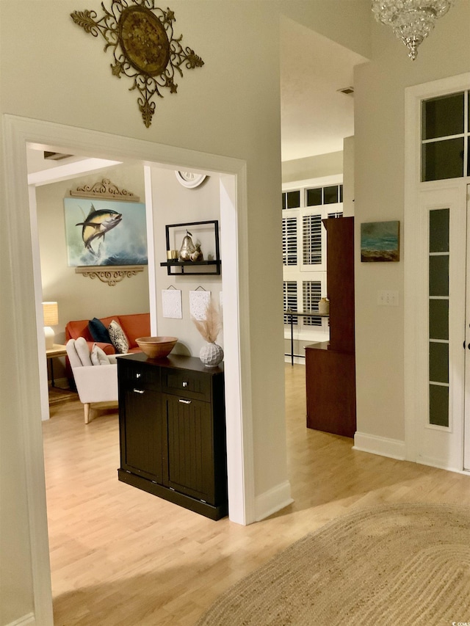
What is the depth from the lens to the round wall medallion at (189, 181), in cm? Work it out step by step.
Opposite edges: (174, 172), (208, 177)
True size across the line of sight ≈ 22.6 cm
Size in the image = √((208 - 174)² + (177 - 172)²) = 34 px
Focal length ≈ 550 px
Depth = focal length · true size / size in the image = 550 · 22.6 / 34 = 365.6 cm
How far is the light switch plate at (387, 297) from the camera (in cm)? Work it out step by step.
Opposite edges: (378, 298), (399, 298)
True size across the line of sight ≈ 15.9 cm
Size in the image = 399 - 378 = 21 px
Depth = focal length · true size / size in the image = 550 · 15.9 / 21 = 416.4 cm
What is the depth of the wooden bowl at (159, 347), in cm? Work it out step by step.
Opposite edges: (135, 341), (177, 341)
True size across the line of sight ≈ 28.4 cm
Size in the image = 177 - 135 = 42 px
Depth = focal length · true size / size in the image = 550 · 28.4 / 42 = 371.9 cm
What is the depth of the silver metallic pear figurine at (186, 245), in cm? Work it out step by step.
Opposite edges: (191, 233), (182, 260)
True size across the line of sight ≈ 19.1 cm
Size in the image = √((191 - 182)² + (260 - 233)²) = 28 px
Depth = focal length · true size / size in the image = 550 · 19.1 / 28 = 375.2 cm
